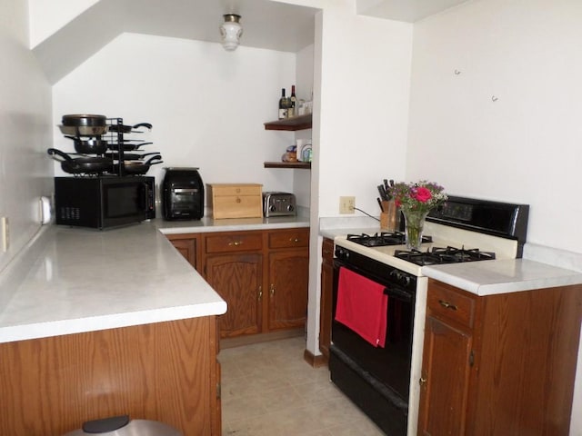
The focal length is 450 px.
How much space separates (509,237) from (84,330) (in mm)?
1760

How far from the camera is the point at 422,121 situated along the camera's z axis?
274 centimetres

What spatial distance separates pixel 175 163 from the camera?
11.1ft

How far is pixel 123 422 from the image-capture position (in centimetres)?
114

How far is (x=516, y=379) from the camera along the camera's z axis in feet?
5.72

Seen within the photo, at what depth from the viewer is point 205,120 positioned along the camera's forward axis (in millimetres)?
3432

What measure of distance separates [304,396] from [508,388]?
1.12m

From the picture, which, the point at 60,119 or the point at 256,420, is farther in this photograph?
the point at 60,119

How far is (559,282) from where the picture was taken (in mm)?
1753

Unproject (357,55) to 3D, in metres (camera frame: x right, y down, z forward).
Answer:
(0.40, -0.96, 2.68)

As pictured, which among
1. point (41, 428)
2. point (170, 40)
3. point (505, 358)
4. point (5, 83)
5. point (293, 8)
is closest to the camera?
point (41, 428)

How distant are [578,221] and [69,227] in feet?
8.43

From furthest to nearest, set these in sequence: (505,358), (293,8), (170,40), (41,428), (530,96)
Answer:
(170,40) > (293,8) > (530,96) > (505,358) > (41,428)

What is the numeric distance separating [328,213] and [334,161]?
12.5 inches

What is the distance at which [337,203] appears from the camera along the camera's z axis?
9.04ft

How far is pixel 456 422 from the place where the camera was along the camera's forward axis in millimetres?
1738

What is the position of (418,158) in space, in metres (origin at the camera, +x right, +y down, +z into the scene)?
(0.79, -0.37, 2.79)

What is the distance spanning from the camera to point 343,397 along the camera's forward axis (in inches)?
97.5

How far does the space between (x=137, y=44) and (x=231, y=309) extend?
1963 mm

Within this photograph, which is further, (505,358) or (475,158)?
(475,158)

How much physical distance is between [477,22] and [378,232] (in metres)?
1.23

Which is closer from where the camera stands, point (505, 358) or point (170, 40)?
point (505, 358)

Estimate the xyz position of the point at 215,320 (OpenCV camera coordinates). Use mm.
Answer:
(-229, 313, 1384)
